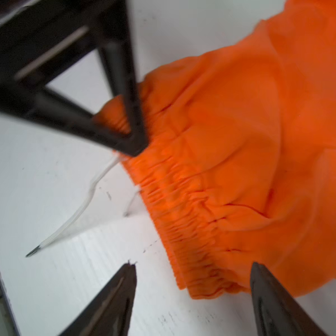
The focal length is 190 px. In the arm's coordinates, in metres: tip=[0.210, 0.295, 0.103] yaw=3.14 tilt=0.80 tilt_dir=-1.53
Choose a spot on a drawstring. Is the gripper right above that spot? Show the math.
Drawstring: at (82, 209)
Where the gripper would land: (192, 262)
Gap right in the picture ≈ -0.118 m
Gap up in the picture ≈ 0.043 m
Picture right, in the arm's axes = (cos(yaw), sin(yaw)) = (cos(3.14), sin(3.14)) = (-1.000, 0.002)
Picture up, in the arm's axes = (-sin(yaw), cos(yaw)) = (-0.002, -1.000)
Move = gap right × picture right + gap up × picture up = -0.118 × (-1.000, 0.002) + 0.043 × (-0.002, -1.000) = (0.118, -0.043) m
Target = tip + move = (0.210, 0.295) + (0.118, -0.043) = (0.328, 0.252) m
Distance to move = √(0.118² + (-0.043)²) = 0.126 m
Lined up (within 0.02 m)? 0.126 ≥ 0.02, so no
